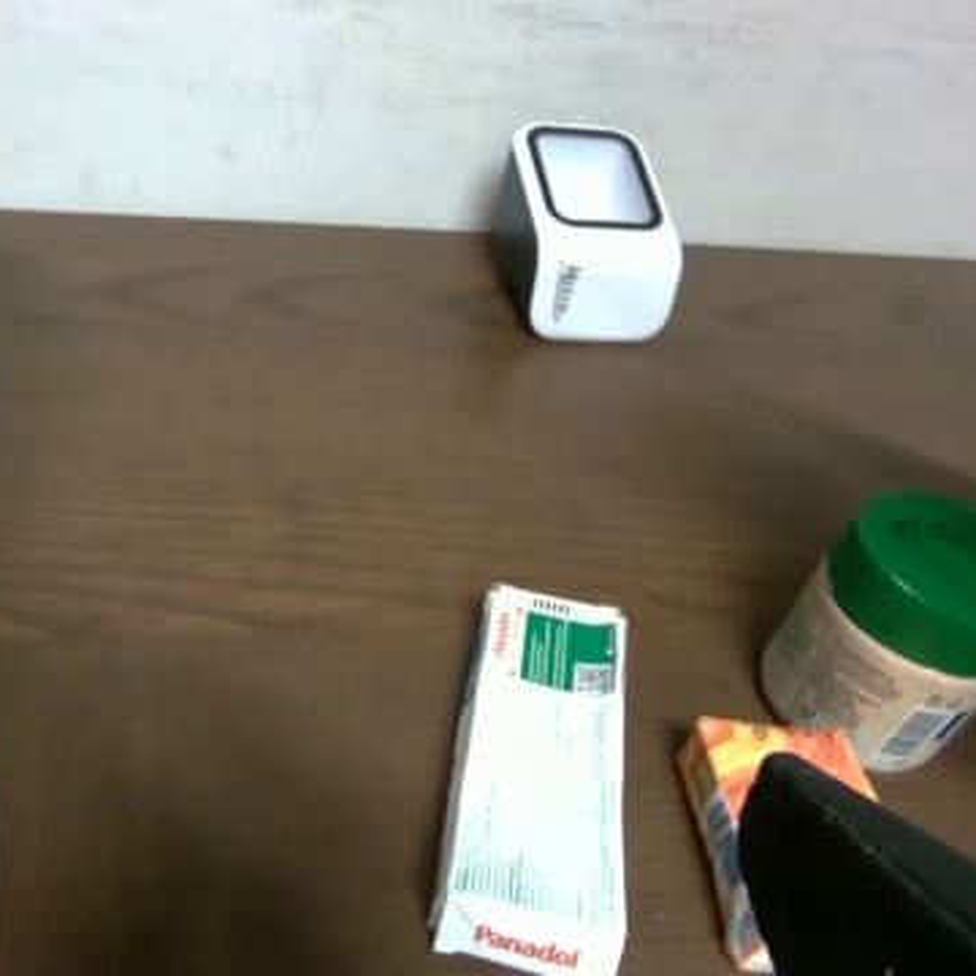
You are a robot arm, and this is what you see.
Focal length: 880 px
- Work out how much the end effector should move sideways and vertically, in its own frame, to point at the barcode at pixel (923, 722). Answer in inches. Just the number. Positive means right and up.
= +7.3, -4.9
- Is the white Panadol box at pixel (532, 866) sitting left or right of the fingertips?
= right
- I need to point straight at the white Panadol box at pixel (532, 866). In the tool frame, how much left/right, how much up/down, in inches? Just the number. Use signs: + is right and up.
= +1.9, -5.5
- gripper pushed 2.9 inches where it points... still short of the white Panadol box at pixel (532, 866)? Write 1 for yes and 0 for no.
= 1
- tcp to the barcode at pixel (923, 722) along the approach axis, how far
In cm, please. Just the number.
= 15.6
